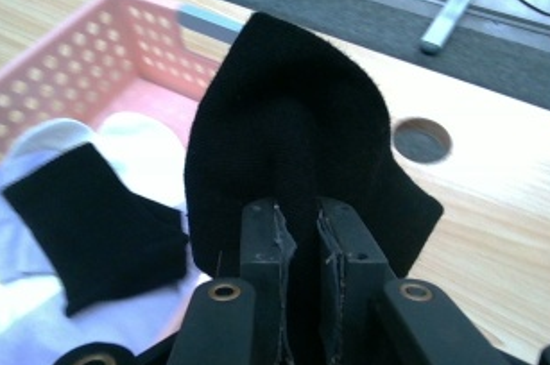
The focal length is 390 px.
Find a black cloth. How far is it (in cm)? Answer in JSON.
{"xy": [111, 238], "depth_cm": 26.0}
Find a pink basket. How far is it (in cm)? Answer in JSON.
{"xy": [115, 63], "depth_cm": 33.9}
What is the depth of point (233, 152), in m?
0.117
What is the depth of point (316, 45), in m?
0.105
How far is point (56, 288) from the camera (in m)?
0.266
